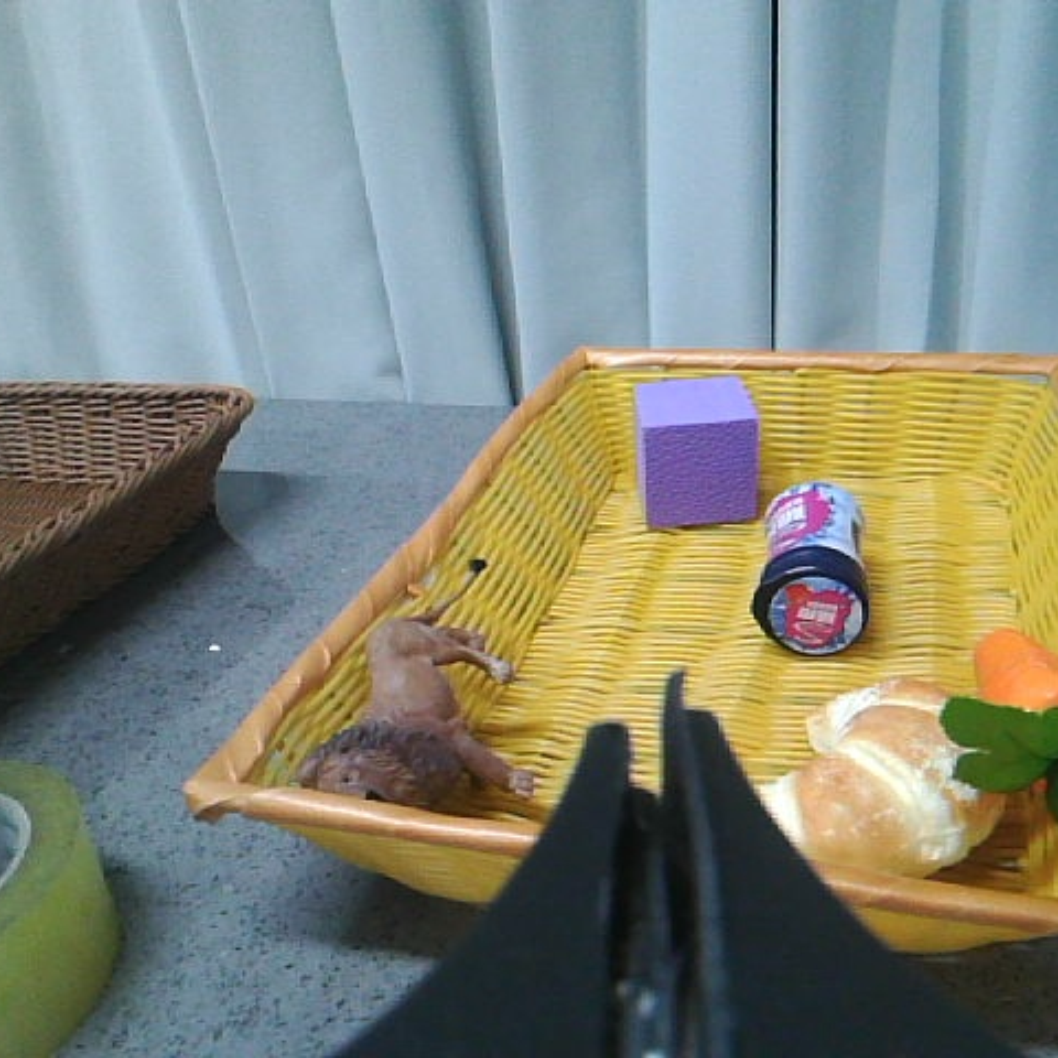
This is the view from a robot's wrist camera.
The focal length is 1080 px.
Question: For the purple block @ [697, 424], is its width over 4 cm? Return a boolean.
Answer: True

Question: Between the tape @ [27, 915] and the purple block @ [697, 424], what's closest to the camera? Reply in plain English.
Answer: The tape.

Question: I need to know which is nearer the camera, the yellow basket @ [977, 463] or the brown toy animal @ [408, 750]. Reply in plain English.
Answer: The brown toy animal, by the look of it.

